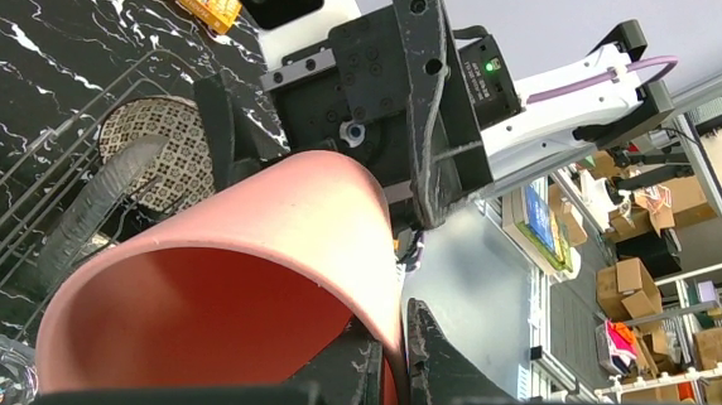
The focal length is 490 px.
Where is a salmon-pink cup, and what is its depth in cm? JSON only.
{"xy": [234, 290], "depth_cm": 16.7}
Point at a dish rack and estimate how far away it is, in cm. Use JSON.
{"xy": [43, 177], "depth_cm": 38.8}
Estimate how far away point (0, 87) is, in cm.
43.0
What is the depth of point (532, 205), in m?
1.13
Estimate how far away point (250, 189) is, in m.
0.13
